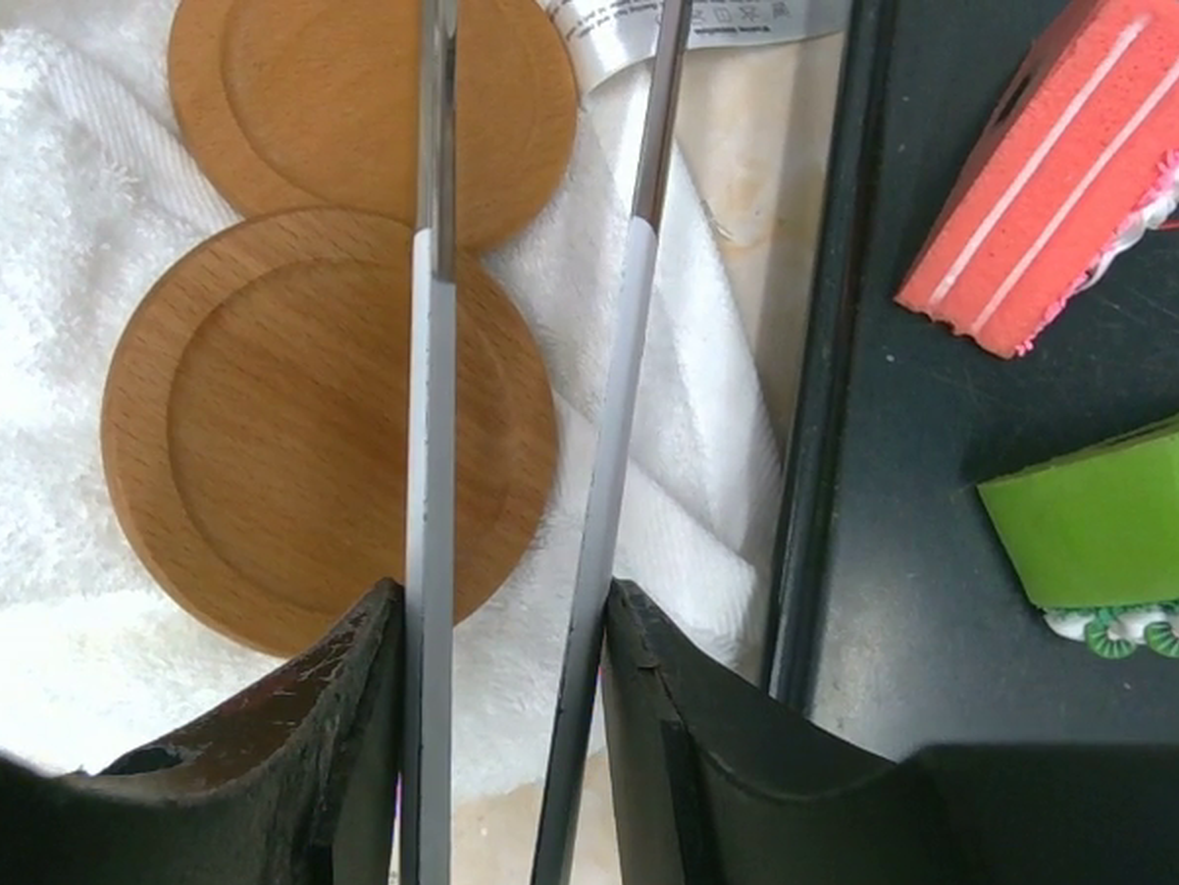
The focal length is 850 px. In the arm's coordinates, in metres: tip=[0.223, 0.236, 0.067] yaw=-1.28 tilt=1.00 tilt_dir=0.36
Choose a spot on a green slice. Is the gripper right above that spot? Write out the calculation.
Green slice: at (1164, 515)
Where the gripper would land: (536, 592)
Offset right in the image: about 0.116 m
Offset up in the image: about 0.014 m
Image right, in the arm's axes = (cos(yaw), sin(yaw)) = (cos(-1.28), sin(-1.28)) = (0.287, -0.958)
Image up, in the arm's axes = (-sin(yaw), cos(yaw)) = (0.958, 0.287)
Move = offset right * image right + offset up * image up = 0.116 * (0.287, -0.958) + 0.014 * (0.958, 0.287) = (0.047, -0.107) m
Target = tip + move = (0.223, 0.236) + (0.047, -0.107) = (0.270, 0.129) m
Distance to move = sqrt(0.047^2 + (-0.107)^2) = 0.117 m
Lined up (within 0.02 m)? 0.117 >= 0.02, so no
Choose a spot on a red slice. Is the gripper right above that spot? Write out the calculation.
Red slice: at (1077, 177)
Where the gripper would land: (536, 592)
Offset right in the image: about 0.113 m
Offset up in the image: about 0.084 m
Image right, in the arm's axes = (cos(yaw), sin(yaw)) = (cos(-1.28), sin(-1.28)) = (0.287, -0.958)
Image up, in the arm's axes = (-sin(yaw), cos(yaw)) = (0.958, 0.287)
Move = offset right * image right + offset up * image up = 0.113 * (0.287, -0.958) + 0.084 * (0.958, 0.287) = (0.113, -0.084) m
Target = tip + move = (0.223, 0.236) + (0.113, -0.084) = (0.336, 0.152) m
Distance to move = sqrt(0.113^2 + (-0.084)^2) = 0.141 m
Lined up (within 0.02 m)? 0.141 >= 0.02, so no
